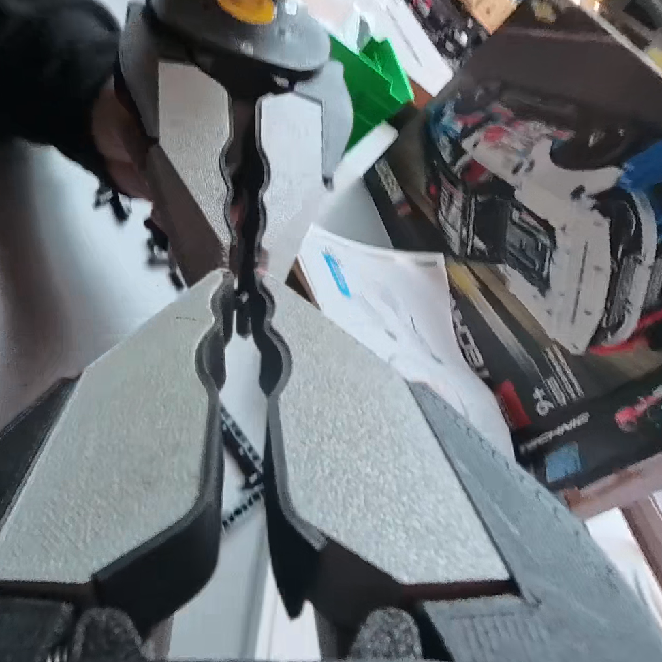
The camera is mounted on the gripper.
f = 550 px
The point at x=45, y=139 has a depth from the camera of 28.5 centimetres.
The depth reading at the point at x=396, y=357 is 40.0 centimetres.
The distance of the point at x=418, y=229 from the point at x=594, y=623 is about 56.7 centimetres.
